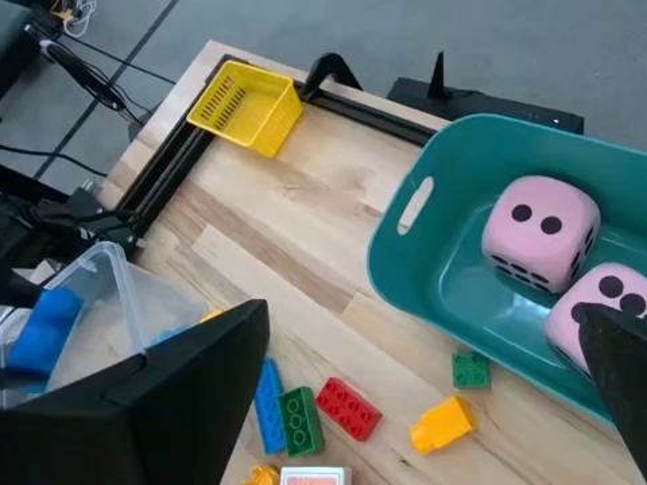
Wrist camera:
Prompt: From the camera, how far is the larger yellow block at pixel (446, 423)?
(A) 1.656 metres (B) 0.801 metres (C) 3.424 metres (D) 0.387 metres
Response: D

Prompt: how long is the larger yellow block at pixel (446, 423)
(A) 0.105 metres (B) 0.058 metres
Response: B

